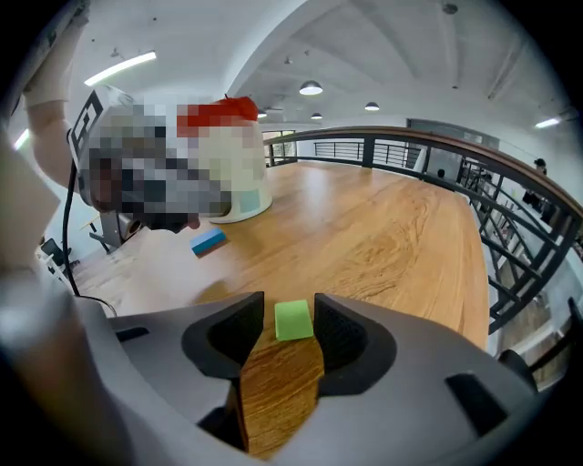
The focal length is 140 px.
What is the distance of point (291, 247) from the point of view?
0.21m

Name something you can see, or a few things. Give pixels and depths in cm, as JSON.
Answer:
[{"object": "green block", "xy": [294, 321], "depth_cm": 10.9}, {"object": "blue block", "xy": [209, 241], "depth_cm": 22.1}]

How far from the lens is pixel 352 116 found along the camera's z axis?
510.5cm

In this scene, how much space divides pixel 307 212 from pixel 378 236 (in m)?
0.15

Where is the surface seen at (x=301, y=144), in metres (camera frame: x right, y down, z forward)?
(0.848, -4.949, 7.250)

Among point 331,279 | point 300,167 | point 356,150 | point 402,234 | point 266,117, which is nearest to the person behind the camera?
point 331,279

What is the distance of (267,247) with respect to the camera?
21.5cm

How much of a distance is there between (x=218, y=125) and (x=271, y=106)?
6.77 m

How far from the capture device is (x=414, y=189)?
0.38 m

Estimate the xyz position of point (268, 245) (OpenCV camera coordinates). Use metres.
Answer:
(-0.031, 0.025, 0.218)

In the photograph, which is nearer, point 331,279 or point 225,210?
point 225,210

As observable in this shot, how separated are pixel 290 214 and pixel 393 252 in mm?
208

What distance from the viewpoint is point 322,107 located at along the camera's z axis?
5.52 meters

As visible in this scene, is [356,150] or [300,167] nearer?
[300,167]

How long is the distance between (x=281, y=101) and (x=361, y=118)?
3.65m

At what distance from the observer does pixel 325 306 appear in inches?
3.27

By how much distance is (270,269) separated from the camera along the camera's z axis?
0.579 feet

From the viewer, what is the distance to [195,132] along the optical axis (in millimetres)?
179
